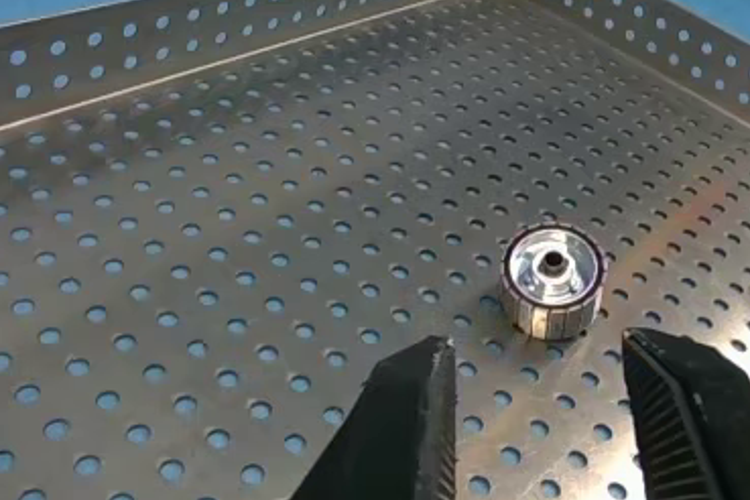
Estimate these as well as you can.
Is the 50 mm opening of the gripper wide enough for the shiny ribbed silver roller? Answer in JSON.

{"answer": true}

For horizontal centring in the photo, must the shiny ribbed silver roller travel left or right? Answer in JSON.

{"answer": "left"}

